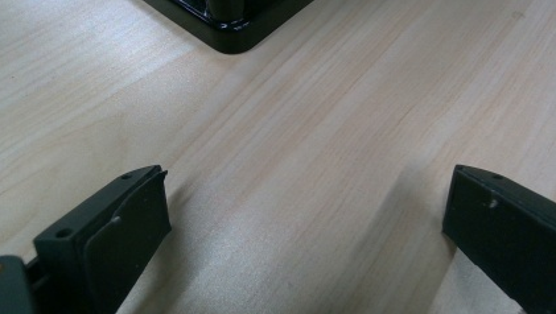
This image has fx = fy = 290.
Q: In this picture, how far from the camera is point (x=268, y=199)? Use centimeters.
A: 10.3
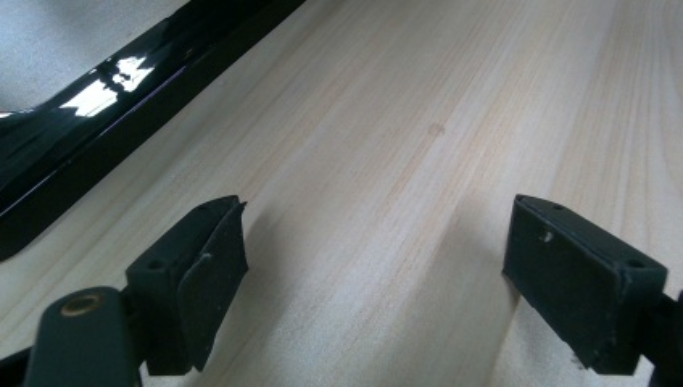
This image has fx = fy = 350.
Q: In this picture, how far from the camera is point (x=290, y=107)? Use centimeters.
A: 13.4
